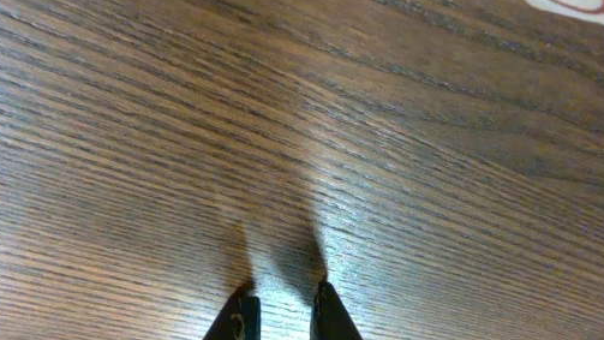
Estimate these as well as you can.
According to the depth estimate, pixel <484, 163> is 8.7 centimetres from the camera.
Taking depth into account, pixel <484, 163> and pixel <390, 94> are 2.9 centimetres apart.
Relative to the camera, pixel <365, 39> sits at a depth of 6.8 centimetres.
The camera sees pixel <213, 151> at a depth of 7.4 centimetres.
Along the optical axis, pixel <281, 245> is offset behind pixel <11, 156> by 2.2 centimetres.
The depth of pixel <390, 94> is 7.5 centimetres.
